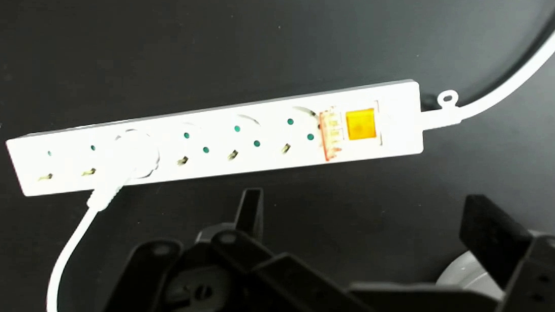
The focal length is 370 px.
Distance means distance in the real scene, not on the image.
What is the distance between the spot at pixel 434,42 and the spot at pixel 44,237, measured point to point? 39.1 cm
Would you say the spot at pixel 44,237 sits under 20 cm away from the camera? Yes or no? no
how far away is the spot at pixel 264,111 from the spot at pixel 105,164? 14.1 cm
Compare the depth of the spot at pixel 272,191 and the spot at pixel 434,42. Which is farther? the spot at pixel 272,191
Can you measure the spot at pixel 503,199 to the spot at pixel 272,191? 18.3 cm
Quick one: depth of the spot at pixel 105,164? 30.8 cm
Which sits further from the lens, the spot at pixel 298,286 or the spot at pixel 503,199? the spot at pixel 503,199
